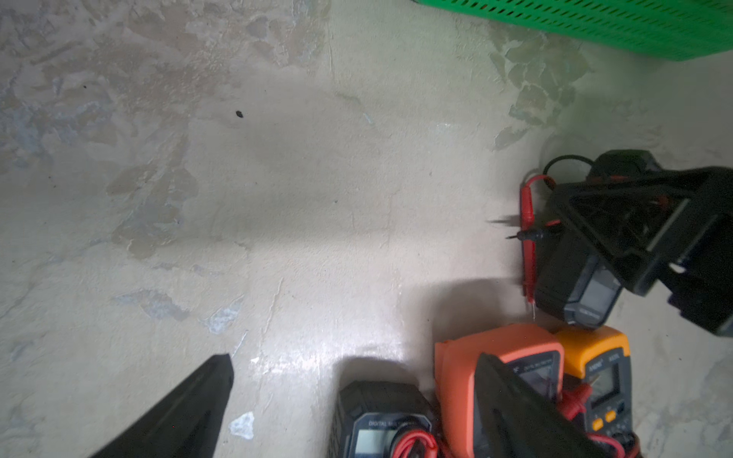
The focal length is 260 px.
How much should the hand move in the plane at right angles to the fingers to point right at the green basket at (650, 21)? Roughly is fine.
Right: 21 cm; up: 13 cm
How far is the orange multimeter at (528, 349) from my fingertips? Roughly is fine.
12 cm
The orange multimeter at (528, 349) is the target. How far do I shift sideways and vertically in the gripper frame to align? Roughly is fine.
Right: 11 cm; down: 5 cm
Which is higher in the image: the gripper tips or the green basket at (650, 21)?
The green basket at (650, 21)
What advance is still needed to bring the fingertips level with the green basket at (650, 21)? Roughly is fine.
16 cm
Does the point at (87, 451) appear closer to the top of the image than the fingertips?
No
